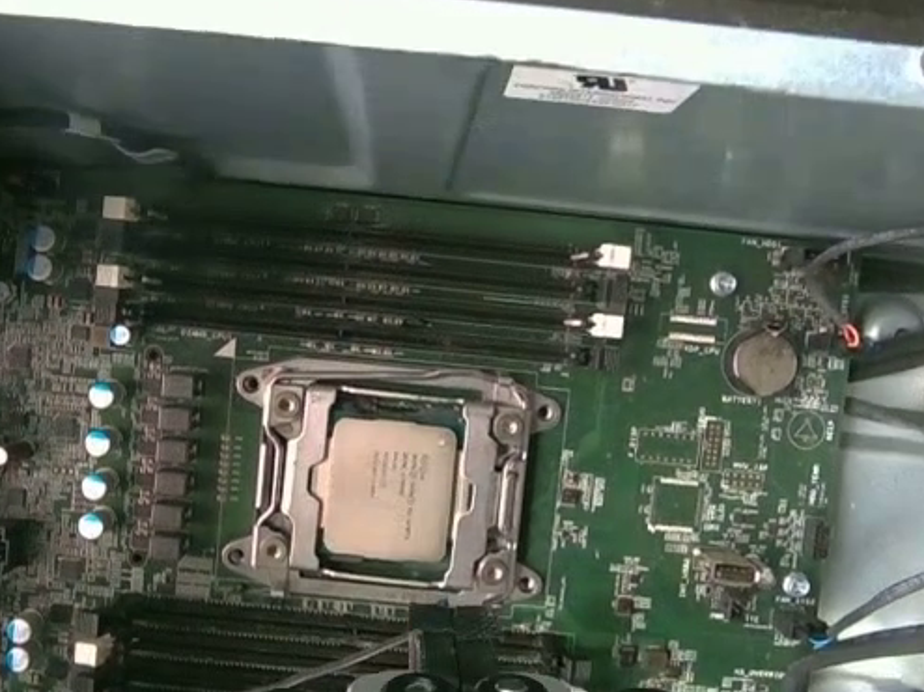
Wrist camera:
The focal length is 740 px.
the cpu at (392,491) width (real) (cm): 4.3
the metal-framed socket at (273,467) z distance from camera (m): 0.235
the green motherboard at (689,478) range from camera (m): 0.240
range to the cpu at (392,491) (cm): 23.1
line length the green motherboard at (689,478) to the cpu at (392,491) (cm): 9.7
